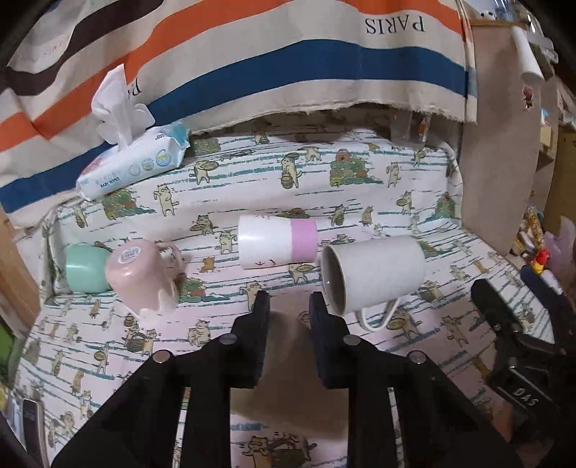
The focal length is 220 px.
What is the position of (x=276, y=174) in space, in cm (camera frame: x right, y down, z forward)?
(-1.6, -10.1, 32.7)

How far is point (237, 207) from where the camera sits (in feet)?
1.107

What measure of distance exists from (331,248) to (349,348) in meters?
0.162

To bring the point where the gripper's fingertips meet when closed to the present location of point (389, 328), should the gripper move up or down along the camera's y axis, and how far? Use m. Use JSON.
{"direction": "down", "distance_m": 0.069}

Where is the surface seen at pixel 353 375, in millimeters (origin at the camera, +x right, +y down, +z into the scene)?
(23, 47, 64)

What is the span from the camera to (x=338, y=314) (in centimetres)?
24.3

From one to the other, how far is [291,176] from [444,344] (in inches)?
12.44

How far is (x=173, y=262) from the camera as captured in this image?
343 mm

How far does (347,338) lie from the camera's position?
8.1 centimetres

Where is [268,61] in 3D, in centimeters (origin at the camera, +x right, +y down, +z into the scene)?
(-2.8, -27.5, 25.6)

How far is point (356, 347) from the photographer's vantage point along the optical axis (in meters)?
0.075

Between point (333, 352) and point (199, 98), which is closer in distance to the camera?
point (333, 352)

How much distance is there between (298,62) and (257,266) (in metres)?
0.301

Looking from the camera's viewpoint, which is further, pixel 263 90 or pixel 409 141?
pixel 409 141

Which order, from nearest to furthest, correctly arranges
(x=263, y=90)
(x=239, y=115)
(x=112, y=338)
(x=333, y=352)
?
(x=333, y=352)
(x=112, y=338)
(x=263, y=90)
(x=239, y=115)

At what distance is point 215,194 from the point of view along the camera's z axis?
318 millimetres

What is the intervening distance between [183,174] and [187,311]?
0.660 ft

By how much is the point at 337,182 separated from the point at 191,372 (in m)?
0.342

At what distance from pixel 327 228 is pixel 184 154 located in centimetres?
30.3

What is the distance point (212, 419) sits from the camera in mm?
43

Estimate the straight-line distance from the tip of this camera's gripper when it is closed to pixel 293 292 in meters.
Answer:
0.165

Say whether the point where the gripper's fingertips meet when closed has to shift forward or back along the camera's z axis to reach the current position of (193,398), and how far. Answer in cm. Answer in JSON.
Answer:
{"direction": "back", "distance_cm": 8.1}

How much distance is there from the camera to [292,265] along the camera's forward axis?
1.101 feet

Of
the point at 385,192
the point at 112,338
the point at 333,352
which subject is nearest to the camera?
the point at 333,352

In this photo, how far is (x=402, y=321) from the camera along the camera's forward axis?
0.230 m

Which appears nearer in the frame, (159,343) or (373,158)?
(159,343)

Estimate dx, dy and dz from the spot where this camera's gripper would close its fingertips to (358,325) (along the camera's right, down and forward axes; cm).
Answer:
(8.3, 6.5, 10.5)
